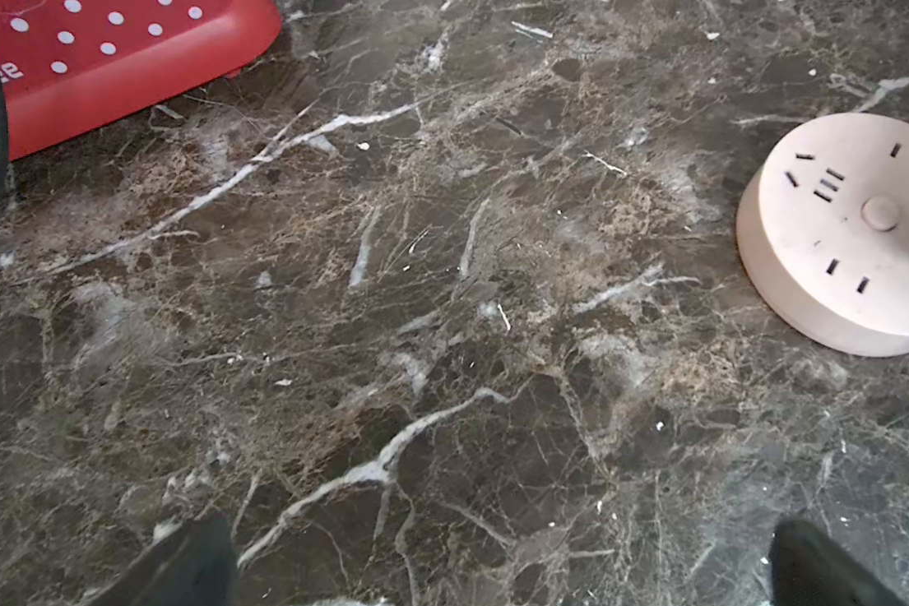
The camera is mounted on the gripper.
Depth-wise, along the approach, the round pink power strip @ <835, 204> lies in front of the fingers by 0.16 m.
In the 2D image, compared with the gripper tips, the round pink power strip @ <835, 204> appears higher.
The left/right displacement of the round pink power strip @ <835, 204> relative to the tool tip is 0.15 m to the right.
